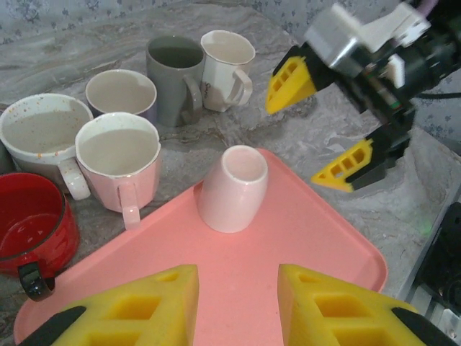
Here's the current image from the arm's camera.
Seen in this image, does the gripper lie right or left of the red mug located at (39, 232)? -> right
To reach the pink handle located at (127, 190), which way would the red mug located at (39, 232) need to slide across the image, right or left? -> right
From the camera's view, to reach the cream mug located at (117, 145), which way must the red mug located at (39, 232) travel horizontally? -> right
Would the fingertips overshoot the pink handle if the gripper advanced 200mm? Yes or no? -> Yes
In the image, does the cream mug located at (117, 145) appear up or down from the red mug located at (39, 232)? -> up
